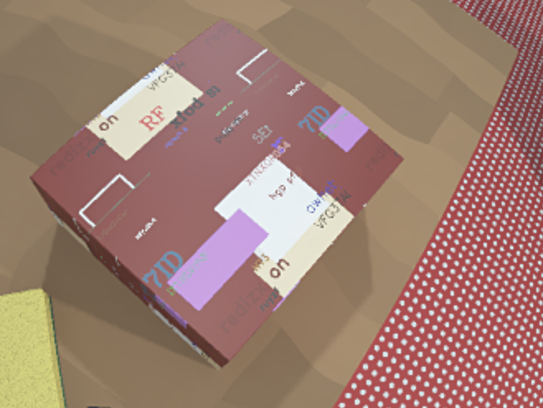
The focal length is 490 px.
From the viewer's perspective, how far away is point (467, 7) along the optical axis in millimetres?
1958

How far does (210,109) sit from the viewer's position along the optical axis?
32.0 cm

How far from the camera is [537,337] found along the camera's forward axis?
1.41 metres

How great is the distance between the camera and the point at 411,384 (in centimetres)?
128.0

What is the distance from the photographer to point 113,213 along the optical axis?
11.06 inches
